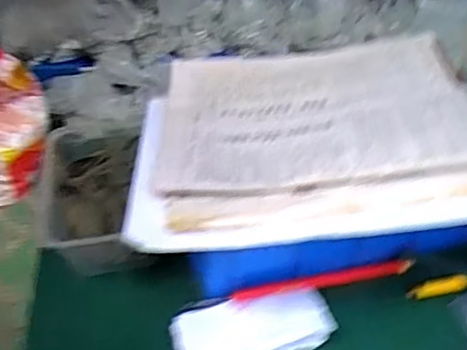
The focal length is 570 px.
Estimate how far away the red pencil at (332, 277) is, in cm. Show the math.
Opposite edges: (232, 298), (412, 263)
Real span across the view: about 15.8 cm
Span in the image = sqrt((412 - 232)^2 + (298 - 263)^2) = 183 px
Depth = focal length * real span / span in the image = 570 * 15.8 / 183 = 49.2 cm
